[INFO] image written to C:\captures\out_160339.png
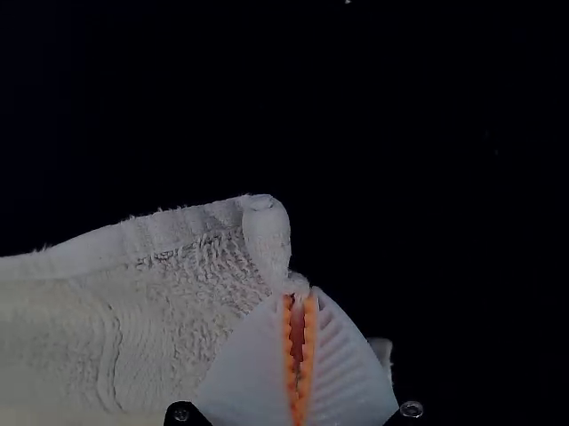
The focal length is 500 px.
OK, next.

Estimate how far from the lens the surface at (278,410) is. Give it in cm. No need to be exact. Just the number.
9
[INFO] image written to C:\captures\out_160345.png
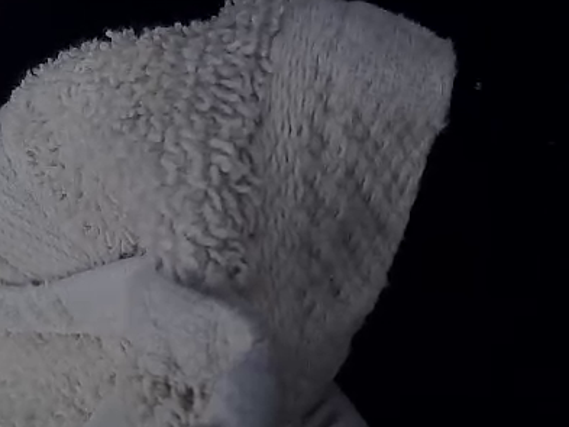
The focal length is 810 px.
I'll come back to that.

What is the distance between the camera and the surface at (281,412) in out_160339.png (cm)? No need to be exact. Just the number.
9
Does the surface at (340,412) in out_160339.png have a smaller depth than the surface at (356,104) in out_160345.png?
Yep
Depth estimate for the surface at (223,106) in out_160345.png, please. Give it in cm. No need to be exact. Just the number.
12
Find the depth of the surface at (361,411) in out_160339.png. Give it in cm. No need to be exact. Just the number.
8
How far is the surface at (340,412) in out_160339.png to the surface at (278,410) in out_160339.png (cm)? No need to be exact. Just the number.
1
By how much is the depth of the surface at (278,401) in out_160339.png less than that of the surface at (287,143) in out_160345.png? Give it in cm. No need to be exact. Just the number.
3
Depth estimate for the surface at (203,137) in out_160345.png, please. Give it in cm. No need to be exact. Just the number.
12
